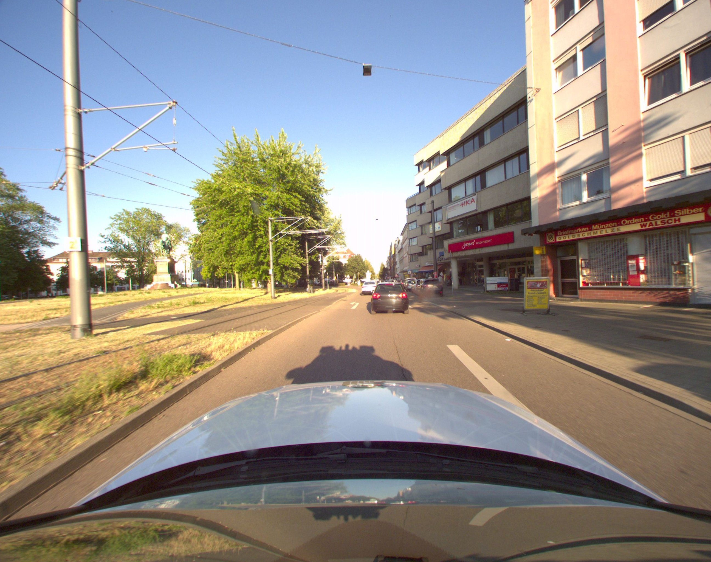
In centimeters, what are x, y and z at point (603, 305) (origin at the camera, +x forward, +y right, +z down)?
(1118, 1022, 107)

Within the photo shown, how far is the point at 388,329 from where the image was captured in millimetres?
8353

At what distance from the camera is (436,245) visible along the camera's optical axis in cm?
4037

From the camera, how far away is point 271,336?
7630 millimetres

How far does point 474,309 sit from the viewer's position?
12.2m

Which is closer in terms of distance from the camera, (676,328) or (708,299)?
(676,328)

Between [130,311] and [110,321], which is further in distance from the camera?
[130,311]

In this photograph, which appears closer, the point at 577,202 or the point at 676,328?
the point at 676,328

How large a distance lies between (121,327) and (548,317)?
1605 cm

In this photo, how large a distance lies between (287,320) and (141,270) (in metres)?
79.7

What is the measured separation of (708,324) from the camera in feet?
23.0

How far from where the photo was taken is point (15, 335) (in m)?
9.97

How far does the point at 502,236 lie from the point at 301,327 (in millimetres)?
20642

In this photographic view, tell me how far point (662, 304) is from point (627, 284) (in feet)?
4.45

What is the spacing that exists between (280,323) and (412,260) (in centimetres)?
6081

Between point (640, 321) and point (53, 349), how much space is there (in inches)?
640

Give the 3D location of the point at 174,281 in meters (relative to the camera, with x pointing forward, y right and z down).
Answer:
(50.72, -35.38, 0.46)

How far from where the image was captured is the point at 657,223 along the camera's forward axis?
1008 cm

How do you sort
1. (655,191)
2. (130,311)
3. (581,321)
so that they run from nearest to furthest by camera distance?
(581,321), (655,191), (130,311)

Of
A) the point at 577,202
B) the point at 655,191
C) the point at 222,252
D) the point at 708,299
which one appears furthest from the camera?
the point at 222,252

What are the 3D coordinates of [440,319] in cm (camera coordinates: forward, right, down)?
(1033, 309, 152)

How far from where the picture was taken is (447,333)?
7.51 m

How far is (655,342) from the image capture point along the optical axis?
579 cm
